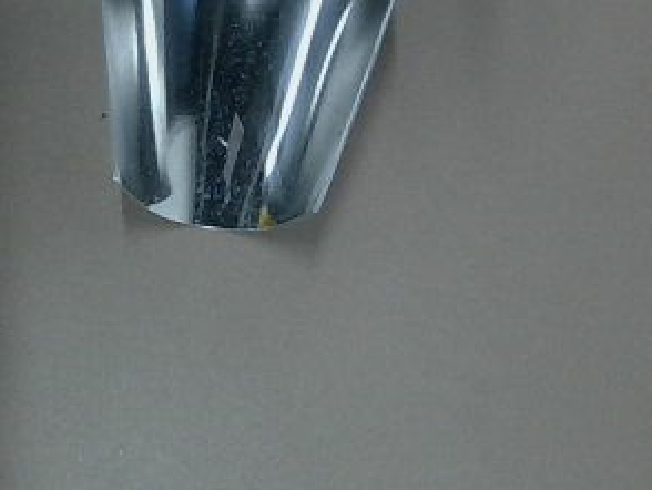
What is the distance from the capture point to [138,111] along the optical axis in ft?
1.114

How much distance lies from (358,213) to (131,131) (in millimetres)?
86

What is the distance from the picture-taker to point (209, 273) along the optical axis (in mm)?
365

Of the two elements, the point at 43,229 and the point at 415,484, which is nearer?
the point at 43,229

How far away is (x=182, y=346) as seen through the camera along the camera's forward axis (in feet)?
1.200

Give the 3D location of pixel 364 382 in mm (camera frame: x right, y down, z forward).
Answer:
(13, 49, 376)

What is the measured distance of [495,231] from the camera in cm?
37.8

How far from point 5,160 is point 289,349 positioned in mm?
121

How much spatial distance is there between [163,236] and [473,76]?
0.409ft

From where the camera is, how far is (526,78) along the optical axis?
0.374 metres

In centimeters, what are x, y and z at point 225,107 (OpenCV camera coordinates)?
(-3.4, -4.6, 33.9)

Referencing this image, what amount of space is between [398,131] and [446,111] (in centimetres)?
1.9

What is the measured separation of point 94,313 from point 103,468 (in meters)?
0.056

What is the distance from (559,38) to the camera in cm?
37.4

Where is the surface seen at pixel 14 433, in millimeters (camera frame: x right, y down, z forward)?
(-110, 67, 360)

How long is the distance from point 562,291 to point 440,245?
47mm

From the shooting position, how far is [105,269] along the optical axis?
359 mm

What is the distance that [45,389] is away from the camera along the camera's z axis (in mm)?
360

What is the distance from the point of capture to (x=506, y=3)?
370mm

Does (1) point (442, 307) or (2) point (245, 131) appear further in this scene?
(1) point (442, 307)

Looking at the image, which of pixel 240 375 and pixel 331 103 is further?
pixel 240 375
